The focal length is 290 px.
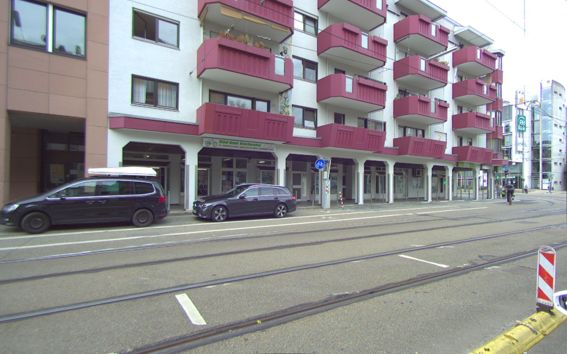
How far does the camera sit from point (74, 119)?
12.1 m

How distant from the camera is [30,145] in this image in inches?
536

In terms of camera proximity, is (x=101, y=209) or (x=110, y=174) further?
(x=110, y=174)

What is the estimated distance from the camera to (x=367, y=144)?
60.8ft

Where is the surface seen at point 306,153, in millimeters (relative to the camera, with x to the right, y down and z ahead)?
(1278, -1503, 17878)

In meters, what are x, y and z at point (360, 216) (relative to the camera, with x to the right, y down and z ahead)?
(3.24, 1.56, 12.62)

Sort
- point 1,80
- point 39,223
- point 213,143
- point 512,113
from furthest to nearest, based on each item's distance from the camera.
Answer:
point 512,113 → point 213,143 → point 1,80 → point 39,223

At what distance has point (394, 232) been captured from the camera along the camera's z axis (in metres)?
8.57

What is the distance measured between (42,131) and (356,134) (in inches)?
710

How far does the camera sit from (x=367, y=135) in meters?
18.4

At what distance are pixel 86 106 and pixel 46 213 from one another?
15.0 ft

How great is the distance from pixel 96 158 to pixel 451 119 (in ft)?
88.9

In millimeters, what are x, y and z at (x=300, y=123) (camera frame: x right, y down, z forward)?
(903, -3202, 17293)

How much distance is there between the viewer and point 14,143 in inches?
524

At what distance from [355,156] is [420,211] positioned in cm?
605

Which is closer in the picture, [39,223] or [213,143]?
[39,223]

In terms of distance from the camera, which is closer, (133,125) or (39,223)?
(39,223)

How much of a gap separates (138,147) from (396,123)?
1780 centimetres

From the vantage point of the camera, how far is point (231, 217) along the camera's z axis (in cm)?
1236

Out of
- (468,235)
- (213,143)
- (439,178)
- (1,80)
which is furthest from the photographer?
(439,178)

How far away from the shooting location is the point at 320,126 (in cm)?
1724

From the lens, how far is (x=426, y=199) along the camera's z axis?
2368cm

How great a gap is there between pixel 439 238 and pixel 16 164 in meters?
17.5
